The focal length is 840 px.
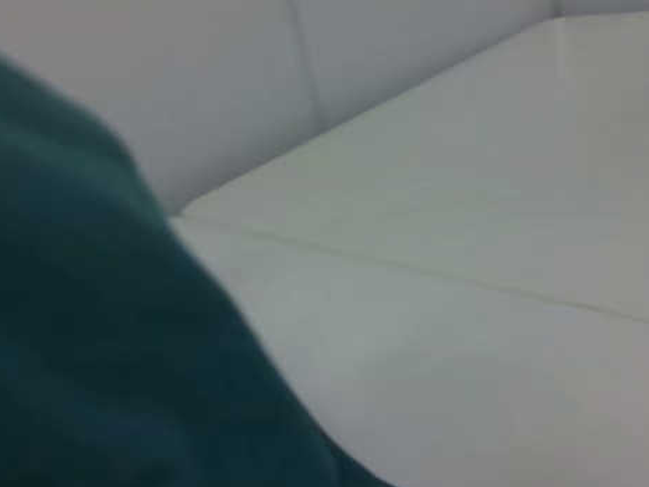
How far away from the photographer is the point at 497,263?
1.691ft

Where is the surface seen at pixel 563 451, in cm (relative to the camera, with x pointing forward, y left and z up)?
(34.9, -9.6, -8.4)

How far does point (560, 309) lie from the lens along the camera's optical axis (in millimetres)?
451

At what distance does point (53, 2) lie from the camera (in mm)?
707

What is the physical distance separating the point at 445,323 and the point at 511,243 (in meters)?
0.099

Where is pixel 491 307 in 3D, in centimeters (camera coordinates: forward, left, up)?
(46.9, -9.2, -3.5)

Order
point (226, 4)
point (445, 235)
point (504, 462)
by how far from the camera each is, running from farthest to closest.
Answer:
point (226, 4) → point (445, 235) → point (504, 462)

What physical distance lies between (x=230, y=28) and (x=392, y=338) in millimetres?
463

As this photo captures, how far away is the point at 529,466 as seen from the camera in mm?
345

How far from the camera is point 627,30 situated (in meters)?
0.950

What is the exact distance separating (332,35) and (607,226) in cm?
46.2

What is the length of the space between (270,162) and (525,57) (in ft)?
1.064

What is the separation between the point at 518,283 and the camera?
48.6cm

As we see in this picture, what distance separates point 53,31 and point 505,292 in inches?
17.85

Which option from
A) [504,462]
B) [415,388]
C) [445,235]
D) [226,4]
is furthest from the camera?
[226,4]

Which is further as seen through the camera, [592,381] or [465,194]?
[465,194]

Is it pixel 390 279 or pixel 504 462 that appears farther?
pixel 390 279

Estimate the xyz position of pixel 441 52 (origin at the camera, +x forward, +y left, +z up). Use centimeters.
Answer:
(100.4, -13.8, 22.6)

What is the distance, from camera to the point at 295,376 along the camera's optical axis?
1.482ft

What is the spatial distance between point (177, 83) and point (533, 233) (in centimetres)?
40.0

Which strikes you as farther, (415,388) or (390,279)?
(390,279)

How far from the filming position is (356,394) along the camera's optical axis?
420 mm

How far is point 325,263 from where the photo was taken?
58.0 centimetres
